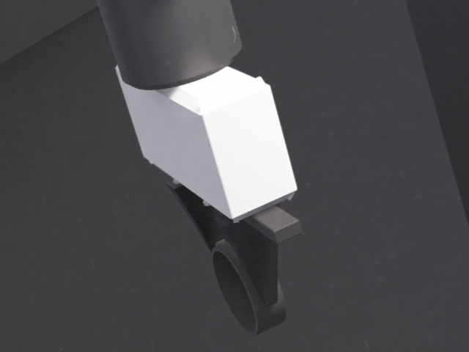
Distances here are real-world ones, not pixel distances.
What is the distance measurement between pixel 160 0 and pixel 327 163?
5.613 feet

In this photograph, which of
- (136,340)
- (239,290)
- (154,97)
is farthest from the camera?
(136,340)

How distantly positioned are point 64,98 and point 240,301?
212.3cm

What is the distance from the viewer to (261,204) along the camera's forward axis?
0.439 metres

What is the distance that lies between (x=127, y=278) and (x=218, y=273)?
1573 mm

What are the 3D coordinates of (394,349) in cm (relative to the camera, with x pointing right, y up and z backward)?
(24.7, -26.8, -175.1)

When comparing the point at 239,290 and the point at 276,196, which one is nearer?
the point at 276,196

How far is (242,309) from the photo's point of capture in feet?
1.707

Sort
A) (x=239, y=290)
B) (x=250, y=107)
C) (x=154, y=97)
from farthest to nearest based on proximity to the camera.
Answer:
(x=239, y=290), (x=154, y=97), (x=250, y=107)

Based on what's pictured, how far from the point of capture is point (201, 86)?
43.6 cm

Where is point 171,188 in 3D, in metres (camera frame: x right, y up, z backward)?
(-0.028, -0.005, -0.506)

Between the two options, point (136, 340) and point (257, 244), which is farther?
point (136, 340)

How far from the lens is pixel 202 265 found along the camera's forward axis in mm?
2034

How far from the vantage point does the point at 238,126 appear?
0.426m

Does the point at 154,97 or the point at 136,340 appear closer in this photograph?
the point at 154,97

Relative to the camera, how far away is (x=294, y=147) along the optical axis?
2191mm

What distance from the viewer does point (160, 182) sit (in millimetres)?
2251

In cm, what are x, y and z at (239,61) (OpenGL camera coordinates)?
(1.2, 24.8, -247.0)

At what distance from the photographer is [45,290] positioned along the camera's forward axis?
2.126 m

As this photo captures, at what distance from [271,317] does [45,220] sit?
1.837m

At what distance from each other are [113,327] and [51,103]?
0.772 meters

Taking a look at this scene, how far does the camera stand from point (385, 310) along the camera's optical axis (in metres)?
1.814

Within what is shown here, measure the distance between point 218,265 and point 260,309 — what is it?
0.134 feet
